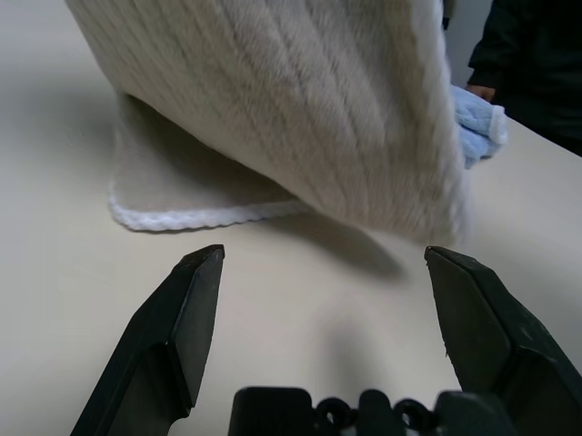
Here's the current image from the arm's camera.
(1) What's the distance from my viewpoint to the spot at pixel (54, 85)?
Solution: 0.250 m
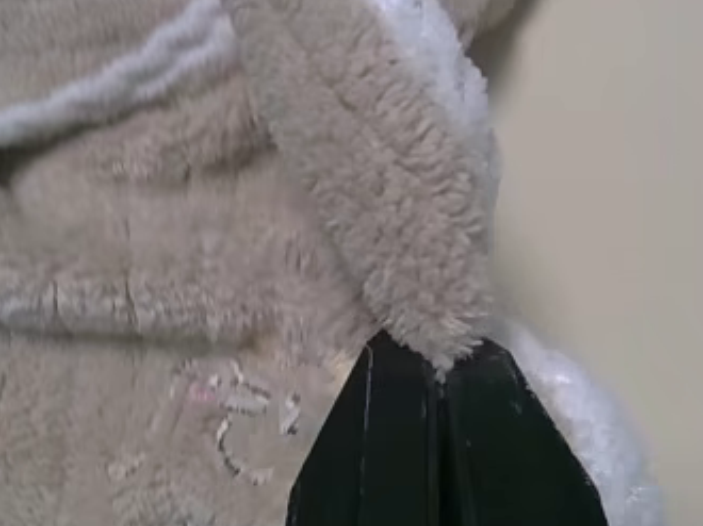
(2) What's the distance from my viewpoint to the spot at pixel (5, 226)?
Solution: 0.157 m
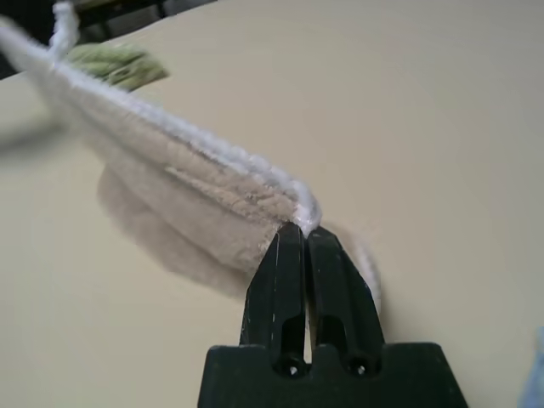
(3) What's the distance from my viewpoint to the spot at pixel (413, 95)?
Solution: 0.416 m
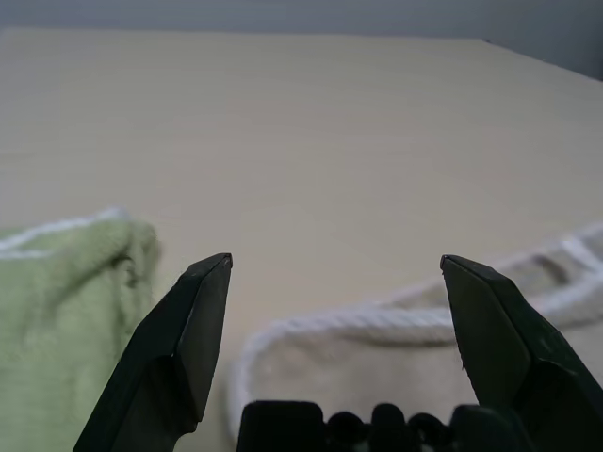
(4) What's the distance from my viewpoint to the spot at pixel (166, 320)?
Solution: 0.083 m
